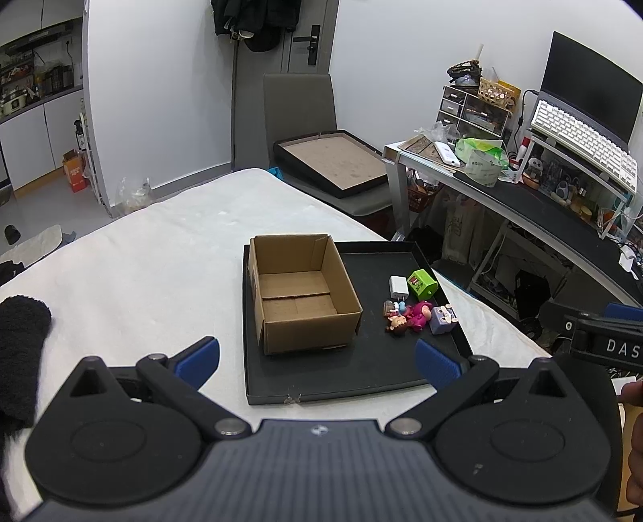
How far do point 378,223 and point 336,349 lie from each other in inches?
28.81

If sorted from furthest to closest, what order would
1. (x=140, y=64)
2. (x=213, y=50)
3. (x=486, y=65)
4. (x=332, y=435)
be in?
(x=213, y=50) > (x=140, y=64) > (x=486, y=65) > (x=332, y=435)

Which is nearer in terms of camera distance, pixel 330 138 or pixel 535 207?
pixel 535 207

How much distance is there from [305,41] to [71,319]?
1456 millimetres

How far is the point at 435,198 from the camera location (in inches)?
44.04

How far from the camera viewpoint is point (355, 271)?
0.661 metres

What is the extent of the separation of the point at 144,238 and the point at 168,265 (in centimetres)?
14.5

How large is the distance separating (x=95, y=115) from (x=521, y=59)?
189.3cm

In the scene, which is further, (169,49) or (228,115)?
(228,115)

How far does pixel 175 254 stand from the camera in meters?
0.644

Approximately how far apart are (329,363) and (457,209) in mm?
723

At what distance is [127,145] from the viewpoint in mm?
1337

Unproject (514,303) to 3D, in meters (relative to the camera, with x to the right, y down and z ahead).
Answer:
(0.710, 0.131, 0.902)

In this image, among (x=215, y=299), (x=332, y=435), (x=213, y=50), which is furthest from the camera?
(x=213, y=50)

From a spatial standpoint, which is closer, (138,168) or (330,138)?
(330,138)

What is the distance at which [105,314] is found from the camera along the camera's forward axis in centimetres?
48.6

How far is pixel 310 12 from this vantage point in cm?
103.3

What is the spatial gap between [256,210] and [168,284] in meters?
0.345

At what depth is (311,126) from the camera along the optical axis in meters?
1.162

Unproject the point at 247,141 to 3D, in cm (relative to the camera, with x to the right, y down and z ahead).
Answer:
(-45.4, -81.9, 177.9)

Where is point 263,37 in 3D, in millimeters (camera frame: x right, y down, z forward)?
(-274, -1169, 1163)

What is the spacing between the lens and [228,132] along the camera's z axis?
1.824 m

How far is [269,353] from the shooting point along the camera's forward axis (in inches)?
18.46
